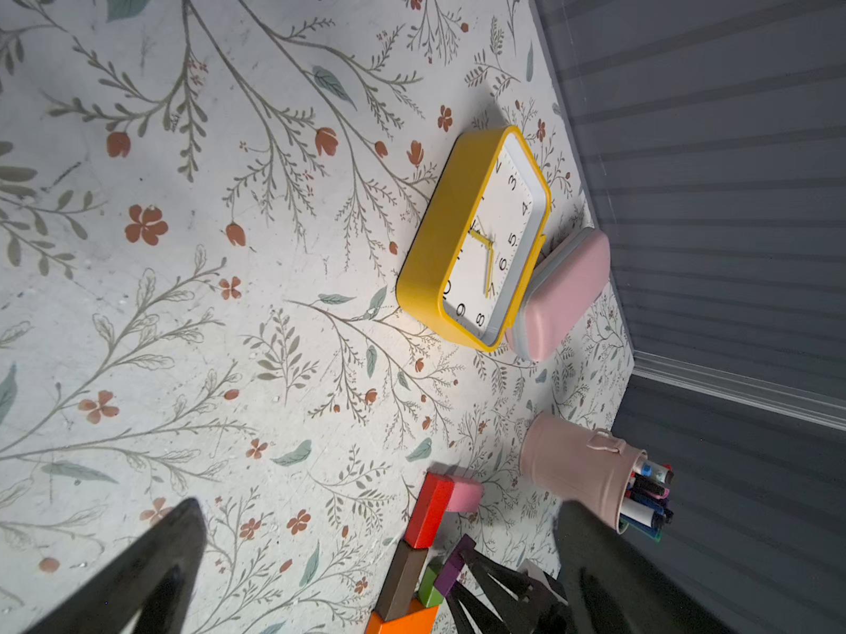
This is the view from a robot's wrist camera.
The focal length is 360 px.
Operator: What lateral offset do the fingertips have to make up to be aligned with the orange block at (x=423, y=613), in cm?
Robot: Best guess: 4.0 cm to the right.
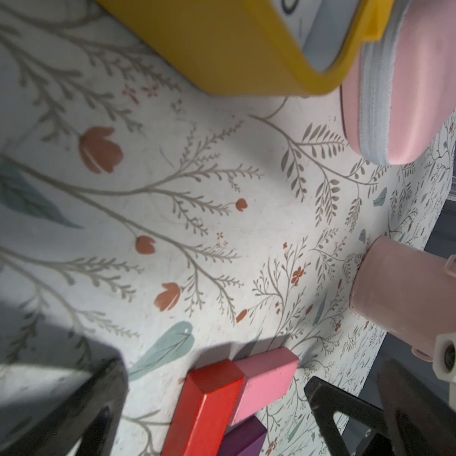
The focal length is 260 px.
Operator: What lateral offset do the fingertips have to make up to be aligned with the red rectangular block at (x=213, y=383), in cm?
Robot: Best guess: 2.0 cm to the left.
